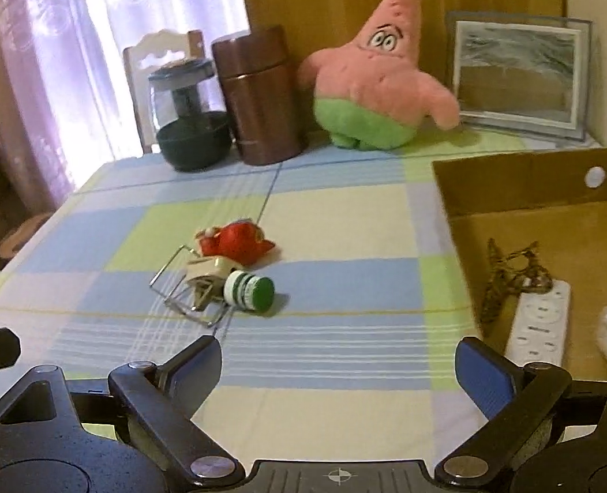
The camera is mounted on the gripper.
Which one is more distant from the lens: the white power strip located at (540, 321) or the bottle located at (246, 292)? bottle
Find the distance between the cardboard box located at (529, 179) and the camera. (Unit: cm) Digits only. 38.3
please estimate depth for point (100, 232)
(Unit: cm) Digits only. 55.0
